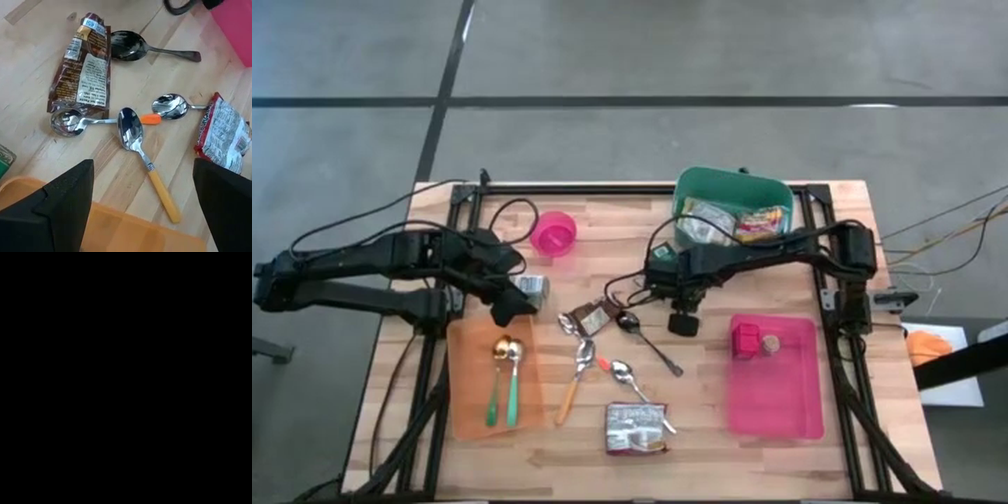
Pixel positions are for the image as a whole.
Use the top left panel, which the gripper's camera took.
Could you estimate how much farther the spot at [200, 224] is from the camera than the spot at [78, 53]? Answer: Seen from the camera, the spot at [200, 224] lies further off than the spot at [78, 53] by about 107 mm.
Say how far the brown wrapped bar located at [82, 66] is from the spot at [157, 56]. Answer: A straight line from the brown wrapped bar located at [82, 66] to the spot at [157, 56] would be 143 mm long.
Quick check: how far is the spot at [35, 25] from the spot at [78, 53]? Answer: A straight line from the spot at [35, 25] to the spot at [78, 53] would be 62 mm long.
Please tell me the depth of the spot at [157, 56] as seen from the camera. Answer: The spot at [157, 56] sits 365 mm from the camera.
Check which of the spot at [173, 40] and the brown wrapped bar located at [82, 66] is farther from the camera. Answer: When the spot at [173, 40] and the brown wrapped bar located at [82, 66] are compared by camera distance, the farther is the spot at [173, 40].
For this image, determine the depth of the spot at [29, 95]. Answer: The distance between the lens and the spot at [29, 95] is 255 mm.
